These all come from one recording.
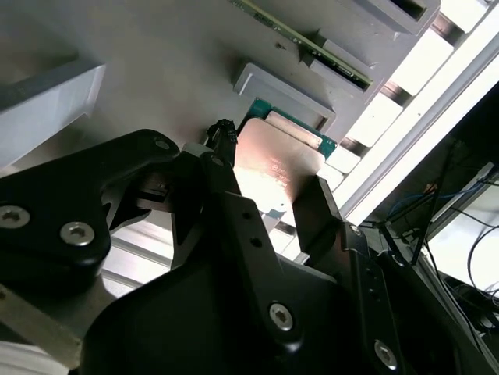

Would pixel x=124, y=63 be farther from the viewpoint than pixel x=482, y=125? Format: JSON {"answer": false}
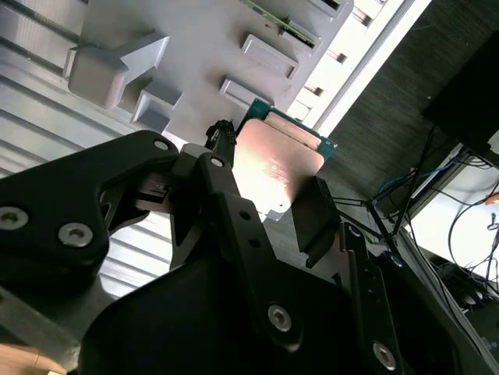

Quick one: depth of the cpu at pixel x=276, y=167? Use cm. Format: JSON {"answer_cm": 15.2}
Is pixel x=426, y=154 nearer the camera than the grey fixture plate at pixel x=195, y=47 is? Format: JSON {"answer": false}
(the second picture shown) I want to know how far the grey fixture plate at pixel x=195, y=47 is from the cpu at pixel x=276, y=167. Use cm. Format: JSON {"answer_cm": 21.0}
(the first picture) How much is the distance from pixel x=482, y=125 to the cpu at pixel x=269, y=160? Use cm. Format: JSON {"answer_cm": 106.9}
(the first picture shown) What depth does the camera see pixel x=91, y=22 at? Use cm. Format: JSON {"answer_cm": 15.9}
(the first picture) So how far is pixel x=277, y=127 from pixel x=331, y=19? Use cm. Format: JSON {"answer_cm": 6.6}
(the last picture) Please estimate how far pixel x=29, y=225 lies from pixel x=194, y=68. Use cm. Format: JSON {"answer_cm": 28.3}
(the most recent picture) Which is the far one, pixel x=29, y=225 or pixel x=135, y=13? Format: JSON {"answer": "pixel x=135, y=13"}
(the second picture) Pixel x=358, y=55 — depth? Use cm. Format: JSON {"answer_cm": 31.3}
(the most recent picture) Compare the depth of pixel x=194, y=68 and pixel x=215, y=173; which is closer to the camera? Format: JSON {"answer": "pixel x=215, y=173"}
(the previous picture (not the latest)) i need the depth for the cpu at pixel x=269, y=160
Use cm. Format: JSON {"answer_cm": 14.9}
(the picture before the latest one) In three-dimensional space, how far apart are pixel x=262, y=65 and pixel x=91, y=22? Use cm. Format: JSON {"answer_cm": 9.2}
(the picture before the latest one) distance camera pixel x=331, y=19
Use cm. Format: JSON {"answer_cm": 15.7}
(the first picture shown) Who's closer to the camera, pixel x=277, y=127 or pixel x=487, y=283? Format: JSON {"answer": "pixel x=277, y=127"}
